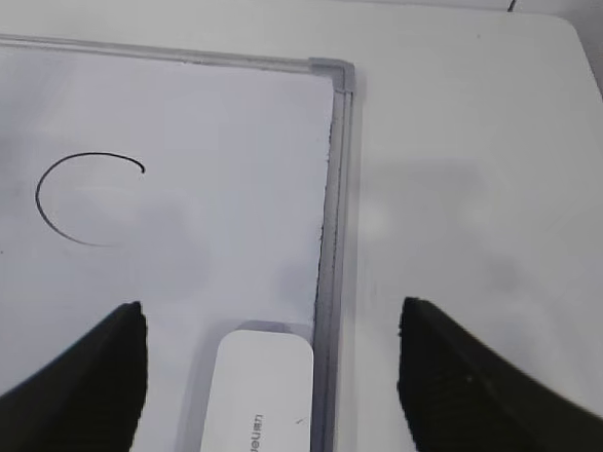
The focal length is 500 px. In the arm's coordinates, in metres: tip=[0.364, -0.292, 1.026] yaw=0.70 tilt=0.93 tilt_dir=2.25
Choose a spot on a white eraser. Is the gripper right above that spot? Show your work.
White eraser: pixel (257, 430)
Where the gripper would land: (253, 433)
Error right in the image ≈ 0.002 m
Error up in the image ≈ 0.002 m
Image right, in the arm's axes = (cos(yaw), sin(yaw)) = (cos(0.70), sin(0.70)) = (0.765, 0.644)
Image up, in the arm's axes = (-sin(yaw), cos(yaw)) = (-0.644, 0.765)
Move = error right × image right + error up × image up = 0.002 × (0.765, 0.644) + 0.002 × (-0.644, 0.765) = (0.000, 0.003) m
Target = tip + move = (0.364, -0.292) + (0.000, 0.003) = (0.364, -0.289) m
Distance to move = √(0.000² + 0.003²) = 0.003 m
Lined up (within 0.02 m)? 0.003 < 0.02, so yes
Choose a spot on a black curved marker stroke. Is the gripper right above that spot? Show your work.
Black curved marker stroke: pixel (111, 154)
Where the gripper would land: (253, 433)
Error right in the image ≈ -0.126 m
Error up in the image ≈ 0.237 m
Image right, in the arm's axes = (cos(yaw), sin(yaw)) = (cos(0.70), sin(0.70)) = (0.765, 0.644)
Image up, in the arm's axes = (-sin(yaw), cos(yaw)) = (-0.644, 0.765)
Move = error right × image right + error up × image up = -0.126 × (0.765, 0.644) + 0.237 × (-0.644, 0.765) = (-0.249, 0.100) m
Target = tip + move = (0.364, -0.292) + (-0.249, 0.100) = (0.115, -0.192) m
Distance to move = √((-0.249)² + 0.100²) = 0.268 m
Lined up (within 0.02 m)? 0.268 ≥ 0.02, so no
